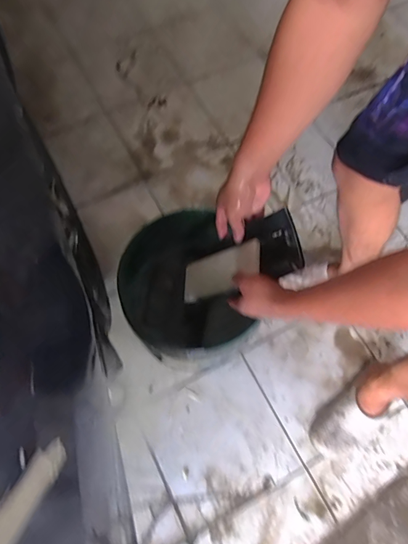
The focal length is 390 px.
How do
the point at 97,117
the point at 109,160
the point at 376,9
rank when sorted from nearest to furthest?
the point at 376,9
the point at 109,160
the point at 97,117

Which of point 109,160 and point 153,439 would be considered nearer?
point 153,439

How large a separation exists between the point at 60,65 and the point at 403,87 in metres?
1.420

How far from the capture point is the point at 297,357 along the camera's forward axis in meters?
1.020

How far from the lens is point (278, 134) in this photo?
506mm

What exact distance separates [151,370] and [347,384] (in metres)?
0.489

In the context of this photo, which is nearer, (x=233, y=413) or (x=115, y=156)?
(x=233, y=413)

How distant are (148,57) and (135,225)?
0.667m

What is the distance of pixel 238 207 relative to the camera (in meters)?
0.609

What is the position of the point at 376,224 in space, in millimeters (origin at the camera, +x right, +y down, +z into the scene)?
(335, -93, 766)

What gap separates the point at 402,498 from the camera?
0.890 metres

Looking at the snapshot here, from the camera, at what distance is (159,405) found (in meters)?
0.961

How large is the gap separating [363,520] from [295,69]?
0.924 meters

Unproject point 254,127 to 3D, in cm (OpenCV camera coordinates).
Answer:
(6.7, -19.0, 51.8)

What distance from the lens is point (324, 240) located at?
1.159 metres

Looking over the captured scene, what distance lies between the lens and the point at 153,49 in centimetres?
147.4

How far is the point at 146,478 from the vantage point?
900 mm

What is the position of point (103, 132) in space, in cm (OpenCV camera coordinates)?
(-34.8, -48.4, 136.6)

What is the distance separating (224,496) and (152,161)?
0.971m

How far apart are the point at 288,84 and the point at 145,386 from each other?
760 mm

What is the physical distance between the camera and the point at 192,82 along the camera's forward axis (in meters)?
1.437

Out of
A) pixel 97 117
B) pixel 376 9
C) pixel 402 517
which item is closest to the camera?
pixel 376 9
